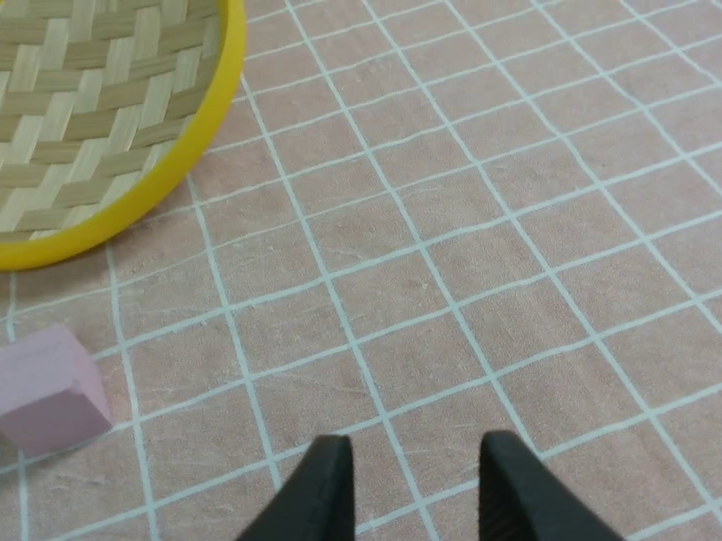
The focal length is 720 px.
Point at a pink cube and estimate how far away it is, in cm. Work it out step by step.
Location: (49, 413)
Opposite edges: (22, 338), (64, 448)
Apparent span = √((64 - 22)² + (448 - 338)²) = 118 px
True span ≈ 4.7 cm
Distance from the camera = focal length · true span / apparent span = 720 · 4.7 / 118 = 28.7 cm
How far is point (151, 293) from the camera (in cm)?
34.4
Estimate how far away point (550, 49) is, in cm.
42.9
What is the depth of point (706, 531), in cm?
25.0
